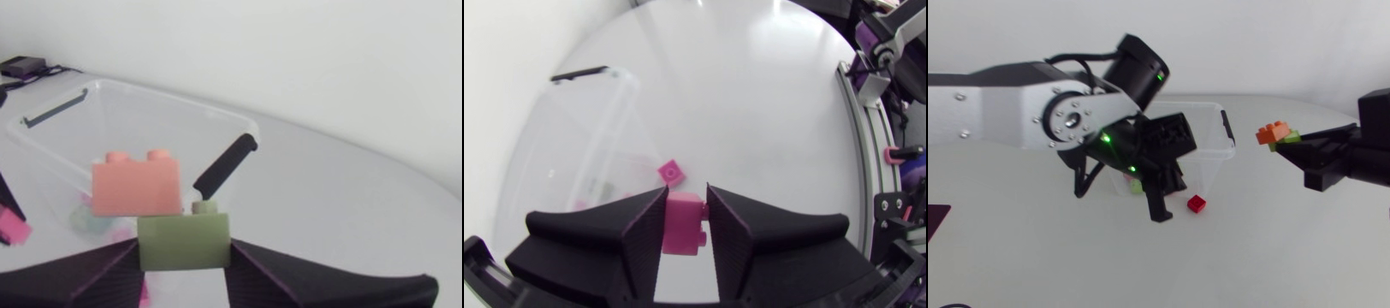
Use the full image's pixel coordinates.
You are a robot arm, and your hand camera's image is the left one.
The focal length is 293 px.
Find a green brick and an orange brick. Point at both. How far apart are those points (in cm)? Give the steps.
Green brick: pixel (183, 240), depth ≈ 9.9 cm
Orange brick: pixel (136, 185), depth ≈ 10.3 cm
Difference in the image plane ≈ 2.5 cm
Depth difference = 10.3 − 9.9 = 0.4 cm
Distance = √(difference in the image plane² + depth difference²) = √(2.5² + 0.4²) = 2.5 cm
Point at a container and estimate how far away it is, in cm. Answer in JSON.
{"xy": [173, 98], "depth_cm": 38.3}
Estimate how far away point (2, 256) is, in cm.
36.9
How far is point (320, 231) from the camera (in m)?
0.428
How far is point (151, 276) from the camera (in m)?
0.365
